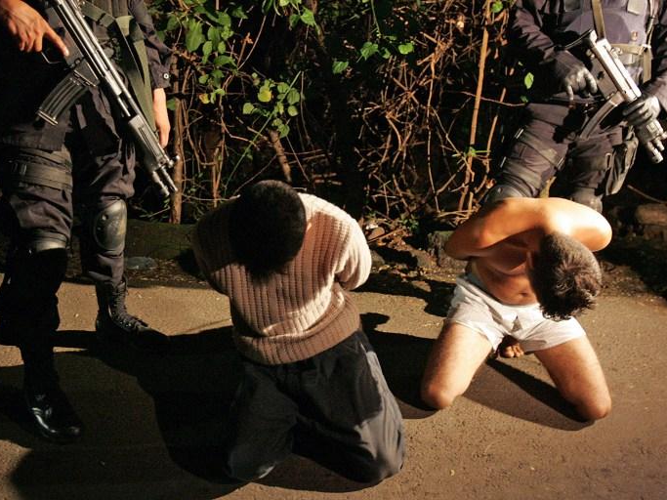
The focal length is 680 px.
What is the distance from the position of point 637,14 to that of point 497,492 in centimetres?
223

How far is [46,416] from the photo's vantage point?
8.27 feet

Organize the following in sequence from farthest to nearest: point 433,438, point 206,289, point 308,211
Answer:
point 206,289, point 433,438, point 308,211

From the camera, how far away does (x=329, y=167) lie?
4.87 metres

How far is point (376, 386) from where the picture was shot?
2.42 meters

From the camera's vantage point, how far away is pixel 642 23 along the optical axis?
3.15 m

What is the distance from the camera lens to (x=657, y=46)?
10.7ft

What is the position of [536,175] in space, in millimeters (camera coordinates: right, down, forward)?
(971, -357, 3242)

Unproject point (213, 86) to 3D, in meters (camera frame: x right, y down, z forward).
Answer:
(-0.76, -1.04, 4.31)

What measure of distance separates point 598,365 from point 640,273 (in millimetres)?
1663

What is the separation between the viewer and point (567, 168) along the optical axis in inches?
138

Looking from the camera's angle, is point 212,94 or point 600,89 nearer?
point 600,89

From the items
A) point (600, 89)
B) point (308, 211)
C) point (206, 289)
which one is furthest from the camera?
point (206, 289)

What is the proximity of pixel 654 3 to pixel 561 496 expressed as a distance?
2.26 m

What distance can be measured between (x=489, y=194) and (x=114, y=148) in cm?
170

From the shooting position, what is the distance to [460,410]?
2.82m

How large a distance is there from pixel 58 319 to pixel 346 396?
45.7 inches

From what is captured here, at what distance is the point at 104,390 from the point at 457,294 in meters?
1.57

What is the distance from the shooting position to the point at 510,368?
10.3 feet

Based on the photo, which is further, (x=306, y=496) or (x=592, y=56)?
(x=592, y=56)

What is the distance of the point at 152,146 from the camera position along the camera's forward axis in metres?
2.79

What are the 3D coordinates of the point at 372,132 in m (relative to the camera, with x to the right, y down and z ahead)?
(0.27, -0.80, 4.63)

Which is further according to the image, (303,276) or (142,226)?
(142,226)
